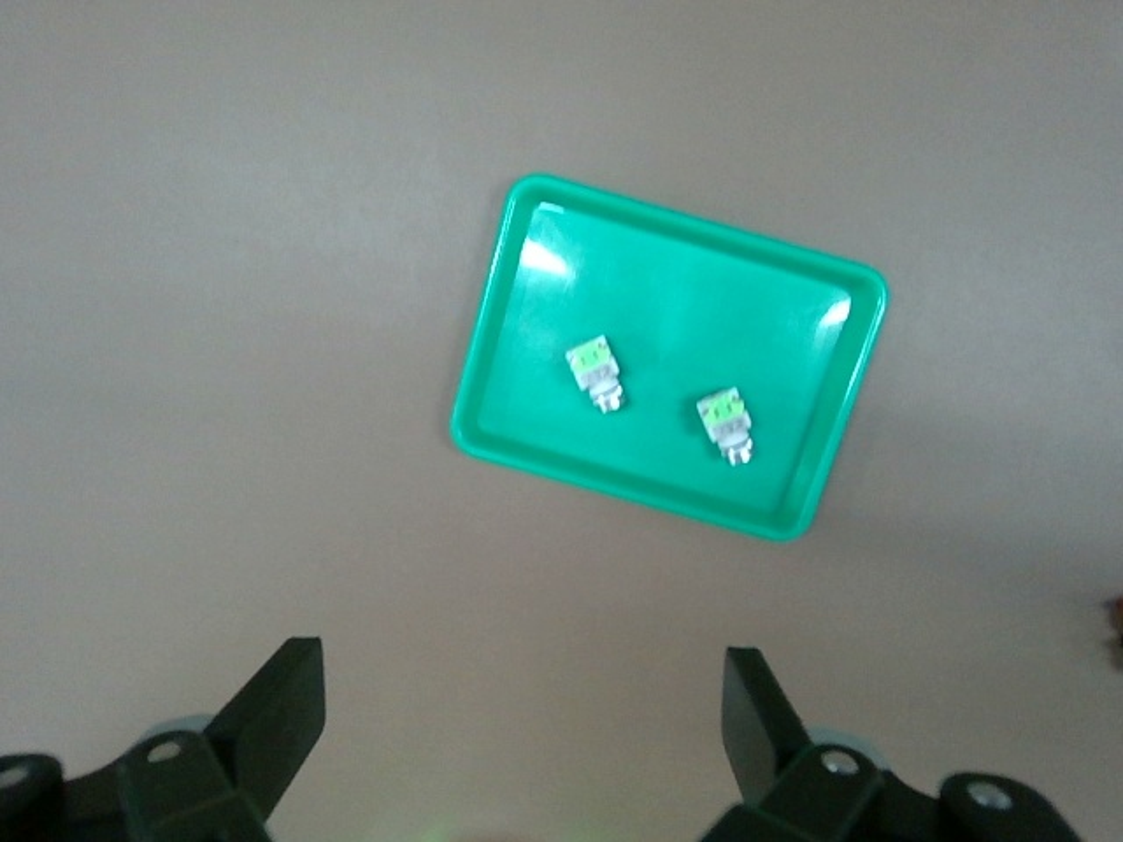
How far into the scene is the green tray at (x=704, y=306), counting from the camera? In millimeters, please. 607 millimeters
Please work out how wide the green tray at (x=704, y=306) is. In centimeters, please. 33.6 centimeters
